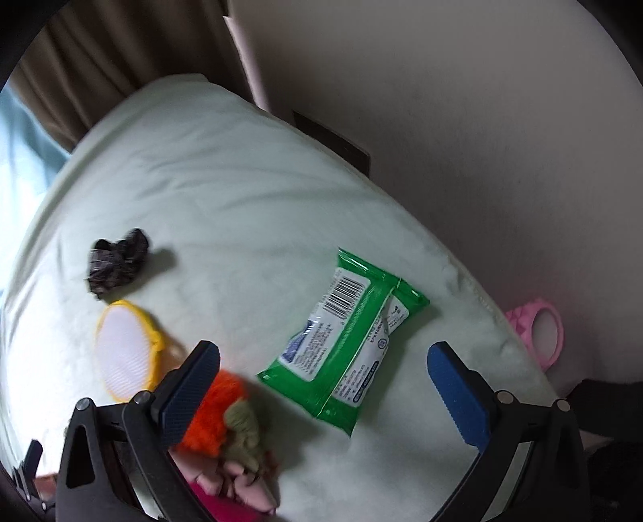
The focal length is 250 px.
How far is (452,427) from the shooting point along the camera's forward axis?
148 mm

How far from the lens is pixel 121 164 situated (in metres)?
0.27

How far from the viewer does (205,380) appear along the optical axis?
0.300ft

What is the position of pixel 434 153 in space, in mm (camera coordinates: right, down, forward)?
(167, -176, 304)

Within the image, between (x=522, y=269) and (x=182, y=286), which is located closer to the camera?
(x=182, y=286)

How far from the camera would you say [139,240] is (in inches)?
7.28

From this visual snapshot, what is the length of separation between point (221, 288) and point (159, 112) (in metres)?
0.35

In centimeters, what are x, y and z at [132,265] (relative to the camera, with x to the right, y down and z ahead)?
(-18.2, -0.8, 18.8)

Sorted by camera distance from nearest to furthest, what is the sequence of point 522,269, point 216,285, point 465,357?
1. point 465,357
2. point 216,285
3. point 522,269

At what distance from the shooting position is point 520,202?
0.23 metres

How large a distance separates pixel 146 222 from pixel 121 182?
0.400 ft

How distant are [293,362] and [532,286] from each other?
14.85 inches

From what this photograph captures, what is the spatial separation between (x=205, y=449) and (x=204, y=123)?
1.159ft

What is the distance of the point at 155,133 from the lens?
0.27 metres

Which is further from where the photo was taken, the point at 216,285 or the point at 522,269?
the point at 522,269

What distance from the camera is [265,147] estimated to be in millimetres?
230

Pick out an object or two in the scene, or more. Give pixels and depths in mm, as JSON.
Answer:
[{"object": "pale green bedsheet", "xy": [225, 193], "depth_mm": 221}, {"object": "fuzzy orange pom-pom", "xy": [215, 414], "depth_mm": 122}, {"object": "crumpled dark patterned cloth", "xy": [117, 267], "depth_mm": 183}, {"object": "olive yarn tuft", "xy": [243, 426], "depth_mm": 127}, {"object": "green plastic wet-wipe pack", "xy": [346, 341], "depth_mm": 150}]

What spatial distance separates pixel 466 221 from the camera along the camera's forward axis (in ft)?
1.13
